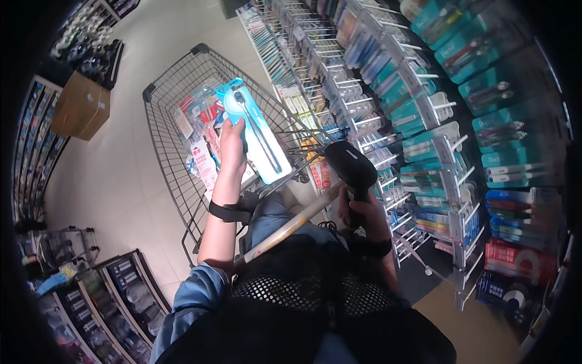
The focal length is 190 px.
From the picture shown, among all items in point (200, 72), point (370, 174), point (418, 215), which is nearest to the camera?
point (370, 174)

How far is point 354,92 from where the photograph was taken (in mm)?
580

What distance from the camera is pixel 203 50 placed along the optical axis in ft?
1.864

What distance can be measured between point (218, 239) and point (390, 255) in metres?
0.352

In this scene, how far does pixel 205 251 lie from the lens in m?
0.320

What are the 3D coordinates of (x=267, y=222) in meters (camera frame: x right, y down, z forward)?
(-0.087, 0.110, 0.568)

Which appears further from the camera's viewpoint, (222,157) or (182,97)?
(182,97)

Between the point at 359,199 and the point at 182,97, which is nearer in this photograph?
the point at 359,199

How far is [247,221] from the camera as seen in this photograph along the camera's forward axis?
342 millimetres

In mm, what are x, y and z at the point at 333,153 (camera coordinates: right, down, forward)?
(67, -59, 317)

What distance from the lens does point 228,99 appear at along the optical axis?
1.110ft

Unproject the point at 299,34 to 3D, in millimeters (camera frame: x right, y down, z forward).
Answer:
(15, -572, 522)

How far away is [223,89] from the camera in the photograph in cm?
33.5

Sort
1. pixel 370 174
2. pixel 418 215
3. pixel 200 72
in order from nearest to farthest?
pixel 370 174 → pixel 418 215 → pixel 200 72

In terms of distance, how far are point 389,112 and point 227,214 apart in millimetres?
516

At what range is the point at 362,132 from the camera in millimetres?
615

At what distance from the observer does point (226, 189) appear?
320mm

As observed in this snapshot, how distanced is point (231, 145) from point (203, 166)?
1.495ft

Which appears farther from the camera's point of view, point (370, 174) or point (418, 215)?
point (418, 215)

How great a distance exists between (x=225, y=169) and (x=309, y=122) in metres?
0.953

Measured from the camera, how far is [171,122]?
752 millimetres

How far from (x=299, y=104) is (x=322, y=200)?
3.069 feet

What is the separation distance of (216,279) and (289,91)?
1.244m
